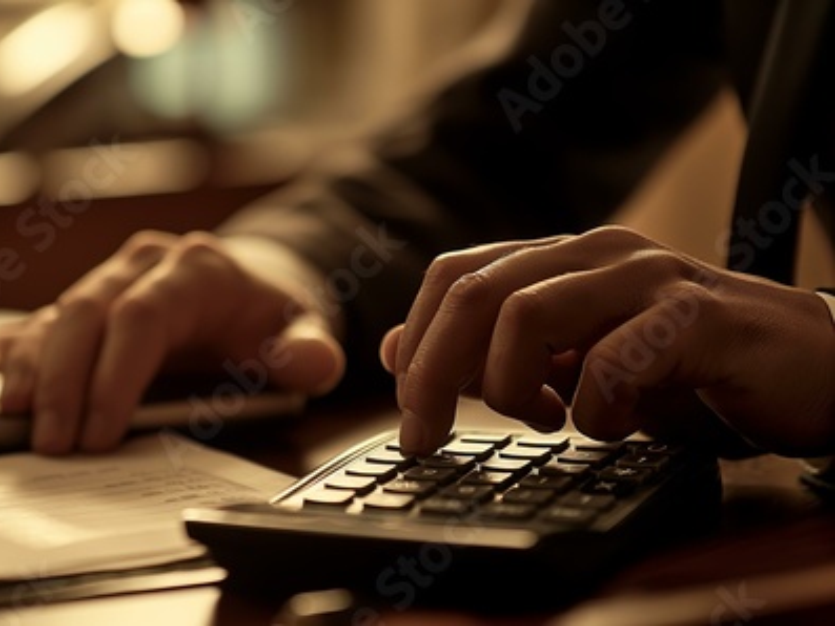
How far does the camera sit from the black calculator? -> That's 71.6 centimetres.
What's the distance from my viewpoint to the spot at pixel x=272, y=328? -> I'd say 100.5 centimetres.
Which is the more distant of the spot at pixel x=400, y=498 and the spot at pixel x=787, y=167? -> The spot at pixel x=787, y=167 is further away.
